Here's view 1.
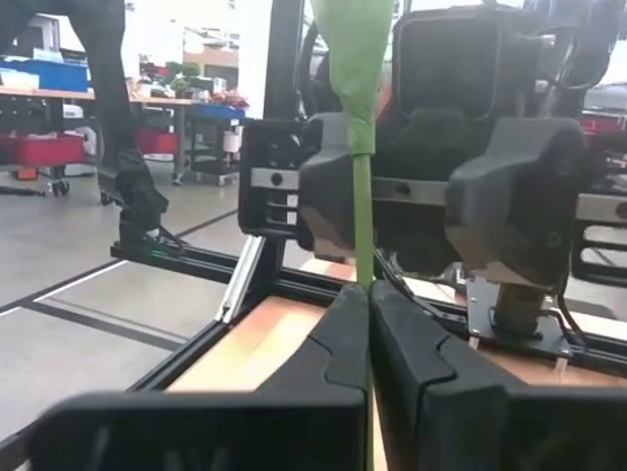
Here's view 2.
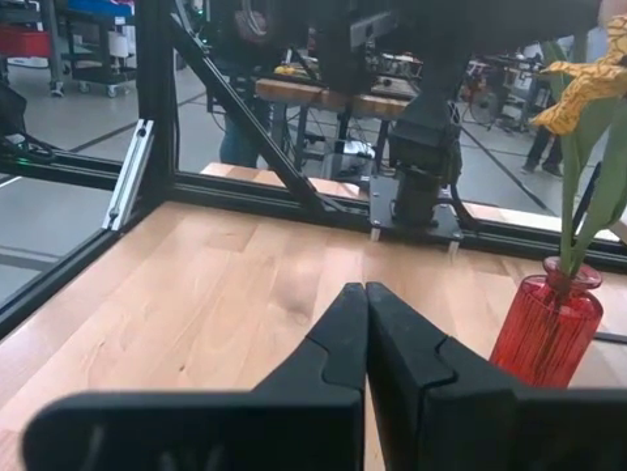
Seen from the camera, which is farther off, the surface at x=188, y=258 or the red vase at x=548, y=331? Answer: the surface at x=188, y=258
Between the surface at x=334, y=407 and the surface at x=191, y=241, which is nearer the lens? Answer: the surface at x=334, y=407
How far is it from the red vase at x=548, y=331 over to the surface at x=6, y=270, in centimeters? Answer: 195 centimeters
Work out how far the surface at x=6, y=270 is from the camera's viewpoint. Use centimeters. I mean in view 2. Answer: 168 centimeters
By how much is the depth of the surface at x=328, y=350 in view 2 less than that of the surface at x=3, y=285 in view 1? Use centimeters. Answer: 214 centimeters
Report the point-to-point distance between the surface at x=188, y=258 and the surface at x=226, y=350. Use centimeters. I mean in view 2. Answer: 15 centimeters
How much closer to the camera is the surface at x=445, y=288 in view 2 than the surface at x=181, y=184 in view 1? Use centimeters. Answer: 414 centimeters
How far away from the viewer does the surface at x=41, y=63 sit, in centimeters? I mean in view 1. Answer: 313 centimeters
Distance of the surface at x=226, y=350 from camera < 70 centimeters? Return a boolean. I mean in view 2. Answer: true
